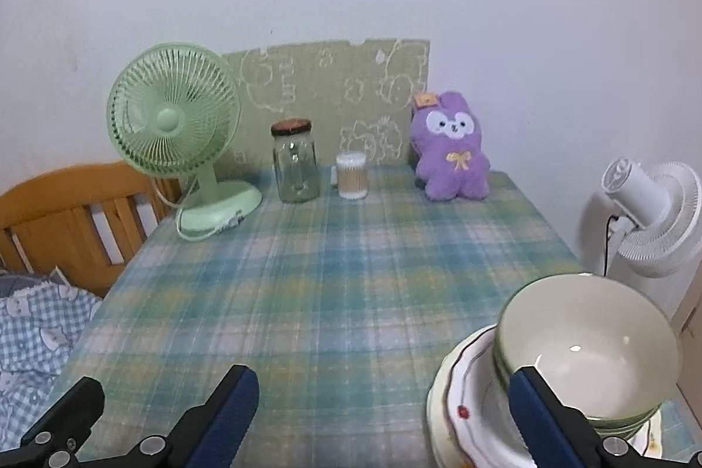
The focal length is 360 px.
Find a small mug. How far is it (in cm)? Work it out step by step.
Pixel: (350, 173)
Opposite edges: (348, 152), (350, 199)
Apparent span = sqrt((350 - 348)**2 + (199 - 152)**2) = 47 px
Actual span ~ 8.4 cm
Distance = focal length * actual span / apparent span = 360 * 8.4 / 47 = 64.3 cm
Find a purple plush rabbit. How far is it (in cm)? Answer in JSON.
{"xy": [451, 168], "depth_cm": 60.0}
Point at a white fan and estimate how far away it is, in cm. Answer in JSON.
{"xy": [664, 227], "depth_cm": 59.6}
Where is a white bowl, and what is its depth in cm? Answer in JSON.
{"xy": [602, 346], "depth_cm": 22.8}
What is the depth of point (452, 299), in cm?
42.1
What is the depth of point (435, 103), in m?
0.623
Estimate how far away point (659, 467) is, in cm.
5.7
